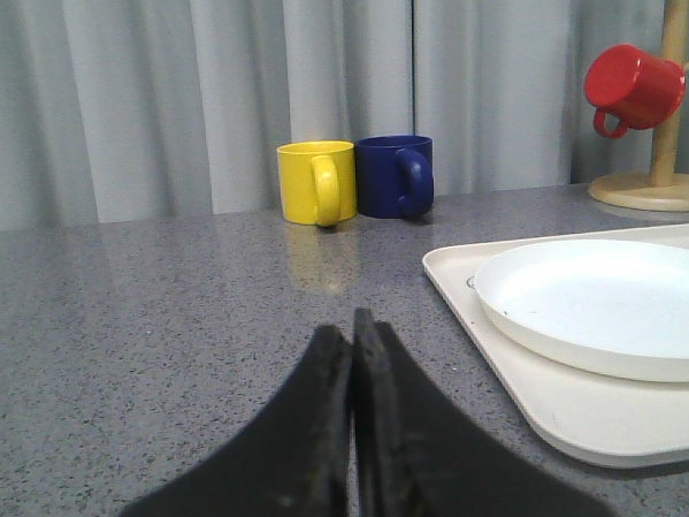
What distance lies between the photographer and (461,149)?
71.3 cm

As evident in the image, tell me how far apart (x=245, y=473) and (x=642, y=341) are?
0.329m

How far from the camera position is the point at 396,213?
0.627 meters

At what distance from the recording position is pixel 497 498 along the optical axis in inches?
2.40

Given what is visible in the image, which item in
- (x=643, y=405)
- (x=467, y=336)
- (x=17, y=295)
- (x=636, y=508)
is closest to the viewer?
(x=636, y=508)

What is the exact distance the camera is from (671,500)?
225mm

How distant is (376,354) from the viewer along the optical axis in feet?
0.341

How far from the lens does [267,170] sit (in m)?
0.713

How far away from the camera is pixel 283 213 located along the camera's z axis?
66.0cm

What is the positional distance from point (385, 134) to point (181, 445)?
0.493 meters

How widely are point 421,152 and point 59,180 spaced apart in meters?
0.452

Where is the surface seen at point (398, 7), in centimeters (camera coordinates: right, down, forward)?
(6.2, -28.9, 63.9)

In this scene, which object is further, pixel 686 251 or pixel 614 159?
pixel 614 159

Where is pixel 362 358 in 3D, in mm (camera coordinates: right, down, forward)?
(3, 19, 107)

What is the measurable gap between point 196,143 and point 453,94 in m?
0.325

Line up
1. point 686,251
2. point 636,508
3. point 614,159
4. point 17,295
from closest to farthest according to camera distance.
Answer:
point 636,508, point 686,251, point 17,295, point 614,159

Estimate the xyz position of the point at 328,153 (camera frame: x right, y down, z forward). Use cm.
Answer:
(-1.7, -11.2, 59.9)

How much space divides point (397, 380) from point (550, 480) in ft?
0.105

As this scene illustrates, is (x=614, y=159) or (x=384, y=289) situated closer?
(x=384, y=289)

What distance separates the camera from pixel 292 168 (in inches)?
24.24

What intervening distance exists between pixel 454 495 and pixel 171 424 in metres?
0.260

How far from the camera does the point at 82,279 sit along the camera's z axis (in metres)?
0.510

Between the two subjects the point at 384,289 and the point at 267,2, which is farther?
the point at 267,2
